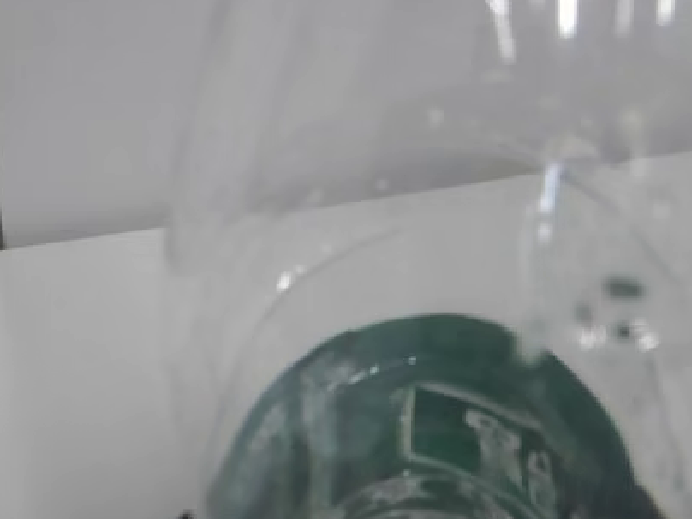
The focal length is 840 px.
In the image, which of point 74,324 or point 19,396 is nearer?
point 19,396

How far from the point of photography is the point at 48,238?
298 mm

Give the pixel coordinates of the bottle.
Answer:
[468, 244]

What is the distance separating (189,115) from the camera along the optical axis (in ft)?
0.968

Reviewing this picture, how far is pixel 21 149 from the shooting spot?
0.277 metres

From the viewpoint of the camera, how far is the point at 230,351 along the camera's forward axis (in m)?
0.248

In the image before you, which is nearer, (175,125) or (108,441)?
(108,441)

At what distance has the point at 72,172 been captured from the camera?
288 mm

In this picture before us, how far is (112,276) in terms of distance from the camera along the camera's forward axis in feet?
0.906

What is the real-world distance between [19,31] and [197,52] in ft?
0.175

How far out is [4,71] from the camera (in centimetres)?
26.1

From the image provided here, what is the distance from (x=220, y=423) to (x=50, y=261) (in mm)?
97

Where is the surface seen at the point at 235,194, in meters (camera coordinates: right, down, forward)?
(-0.040, -0.024, 0.316)

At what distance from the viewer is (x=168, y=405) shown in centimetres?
22.5

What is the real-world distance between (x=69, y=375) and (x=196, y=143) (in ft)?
0.337

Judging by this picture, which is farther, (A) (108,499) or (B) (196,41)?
(B) (196,41)

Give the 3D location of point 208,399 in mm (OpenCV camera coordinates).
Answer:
(-37, 38, 229)

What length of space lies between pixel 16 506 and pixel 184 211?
140 millimetres
